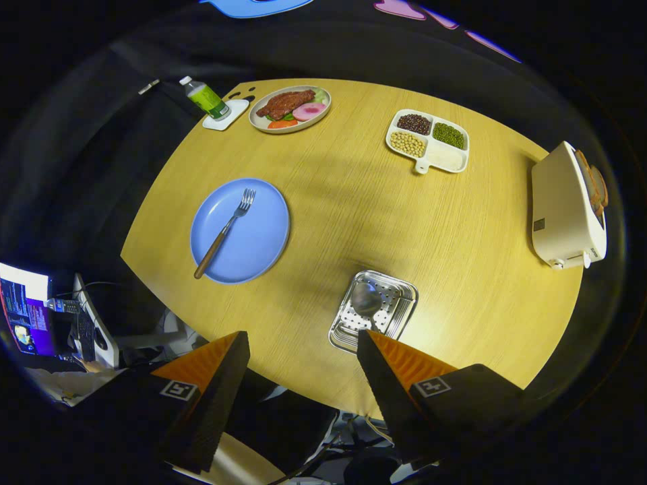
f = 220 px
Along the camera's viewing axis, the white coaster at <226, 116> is 478 mm out.
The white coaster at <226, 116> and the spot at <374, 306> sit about 635 mm from each other.
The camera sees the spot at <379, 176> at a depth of 353 mm.
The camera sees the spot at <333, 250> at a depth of 335 mm.
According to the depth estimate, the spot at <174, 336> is 1112 mm from the camera.
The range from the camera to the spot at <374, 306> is 277 mm.
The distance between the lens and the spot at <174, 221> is 424 mm.
